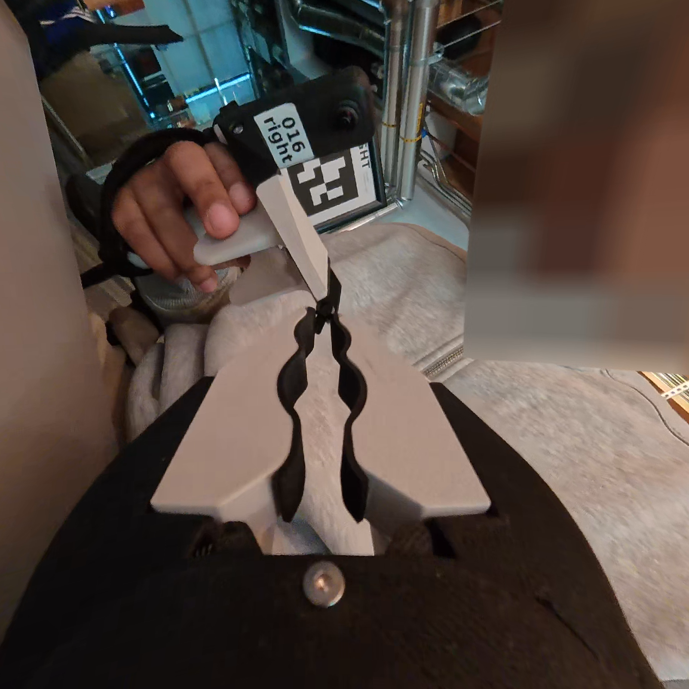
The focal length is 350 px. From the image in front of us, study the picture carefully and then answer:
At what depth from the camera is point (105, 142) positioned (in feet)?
11.753

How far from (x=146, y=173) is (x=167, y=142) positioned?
0.022 meters

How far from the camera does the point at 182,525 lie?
60 millimetres

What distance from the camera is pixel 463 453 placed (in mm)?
76

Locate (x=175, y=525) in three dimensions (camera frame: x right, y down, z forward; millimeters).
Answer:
(-30, 32, 60)

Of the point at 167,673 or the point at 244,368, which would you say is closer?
the point at 167,673

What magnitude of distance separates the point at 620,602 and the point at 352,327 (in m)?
0.219

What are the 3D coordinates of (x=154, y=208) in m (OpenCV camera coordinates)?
(-0.111, -0.079, 0.196)

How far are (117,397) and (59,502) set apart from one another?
106mm

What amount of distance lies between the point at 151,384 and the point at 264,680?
19.7 cm

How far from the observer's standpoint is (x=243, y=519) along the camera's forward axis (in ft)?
0.210

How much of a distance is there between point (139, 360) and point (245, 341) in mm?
74

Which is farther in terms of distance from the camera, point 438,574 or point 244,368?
point 244,368

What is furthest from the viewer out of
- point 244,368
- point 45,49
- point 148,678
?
point 45,49

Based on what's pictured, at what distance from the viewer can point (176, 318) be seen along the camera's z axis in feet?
0.923

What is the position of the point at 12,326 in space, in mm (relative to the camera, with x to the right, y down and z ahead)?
(-124, -6, 123)

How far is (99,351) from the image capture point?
0.213 m

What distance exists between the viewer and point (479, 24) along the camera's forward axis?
8.966 ft

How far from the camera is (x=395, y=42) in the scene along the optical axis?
2412mm

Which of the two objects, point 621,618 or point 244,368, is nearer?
point 621,618

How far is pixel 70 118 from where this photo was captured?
3280mm

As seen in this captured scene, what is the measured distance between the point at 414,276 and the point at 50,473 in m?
0.313

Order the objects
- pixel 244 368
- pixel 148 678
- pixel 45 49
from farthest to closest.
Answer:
pixel 45 49, pixel 244 368, pixel 148 678
